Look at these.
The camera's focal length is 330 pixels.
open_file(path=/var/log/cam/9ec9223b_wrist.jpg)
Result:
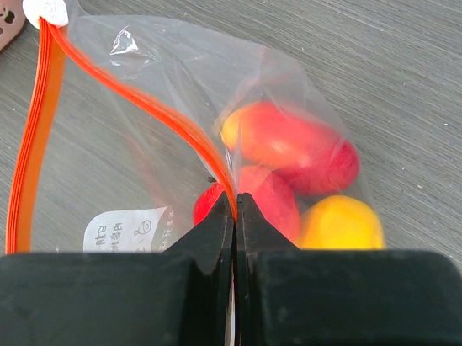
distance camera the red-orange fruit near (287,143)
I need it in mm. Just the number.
263
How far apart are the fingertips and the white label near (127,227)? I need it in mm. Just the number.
219
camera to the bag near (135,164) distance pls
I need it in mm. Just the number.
343
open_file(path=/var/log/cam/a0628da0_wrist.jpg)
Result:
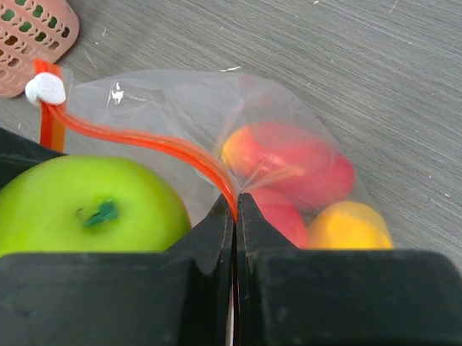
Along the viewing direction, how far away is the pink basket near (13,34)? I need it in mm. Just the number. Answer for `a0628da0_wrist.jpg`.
355
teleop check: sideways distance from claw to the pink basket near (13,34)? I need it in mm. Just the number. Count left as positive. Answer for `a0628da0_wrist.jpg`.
244
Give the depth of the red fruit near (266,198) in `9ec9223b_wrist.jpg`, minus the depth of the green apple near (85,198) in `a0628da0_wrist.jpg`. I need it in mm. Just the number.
129
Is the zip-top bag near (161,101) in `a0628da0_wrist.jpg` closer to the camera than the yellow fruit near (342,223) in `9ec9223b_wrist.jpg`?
no
